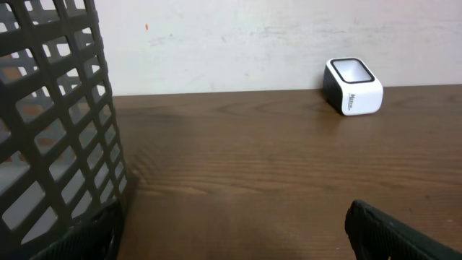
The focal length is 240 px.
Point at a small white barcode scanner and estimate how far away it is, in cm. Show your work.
Pixel: (351, 86)
Edges: (323, 86), (382, 86)
Apparent size = 382 - 323 = 59 px
True size: about 12.0 cm
Distance = focal length * true size / apparent size = 240 * 12.0 / 59 = 48.8 cm
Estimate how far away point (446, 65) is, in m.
0.57
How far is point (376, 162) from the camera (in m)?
0.36
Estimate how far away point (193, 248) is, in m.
0.25
